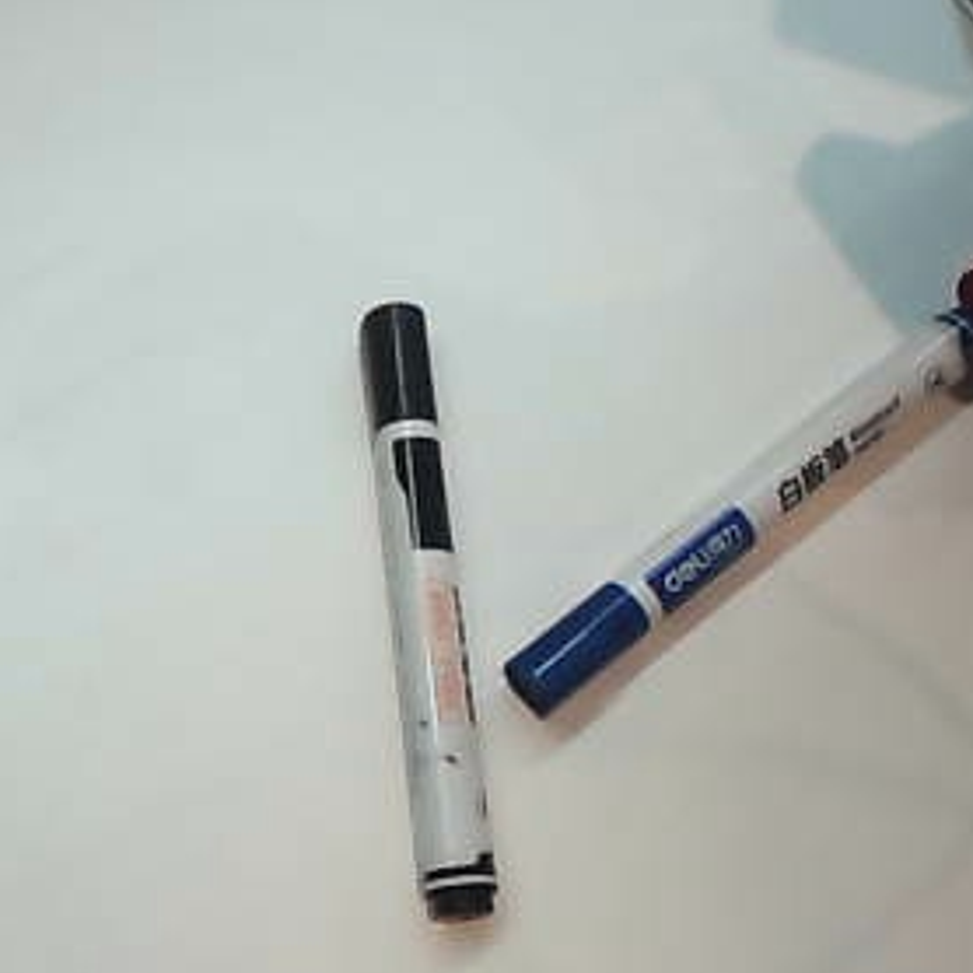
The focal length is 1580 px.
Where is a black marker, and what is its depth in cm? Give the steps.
Pixel: (435, 614)
Edges: (387, 306), (462, 921)
Apparent size = sqrt((462 - 387)^2 + (921 - 306)^2) = 620 px
True size ≈ 14.3 cm
Distance = focal length * true size / apparent size = 1580 * 14.3 / 620 = 36.4 cm
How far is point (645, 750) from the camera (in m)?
0.353
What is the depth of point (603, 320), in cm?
39.0
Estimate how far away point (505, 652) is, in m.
0.360
